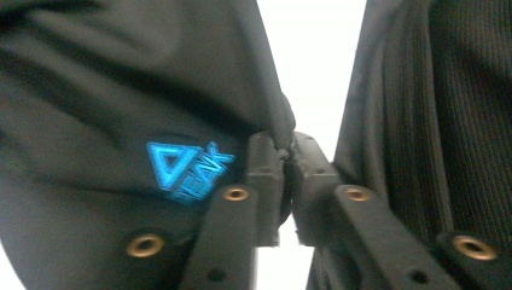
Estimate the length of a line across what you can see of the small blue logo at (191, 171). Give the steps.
Actual size ≈ 2.6 cm
Edges: (191, 147), (192, 202)
Size in pixels = sqrt((192 - 191)^2 + (202 - 147)^2) = 55 px
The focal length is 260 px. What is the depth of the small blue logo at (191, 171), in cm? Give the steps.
Distance = focal length * actual size / size in pixels = 260 * 2.6 / 55 = 12.3 cm
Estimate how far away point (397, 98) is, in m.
0.180
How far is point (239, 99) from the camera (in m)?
0.131
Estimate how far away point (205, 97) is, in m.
0.129
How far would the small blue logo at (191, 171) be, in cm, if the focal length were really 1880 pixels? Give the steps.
Distance = focal length * actual size / size in pixels = 1880 * 2.6 / 55 = 88.9 cm
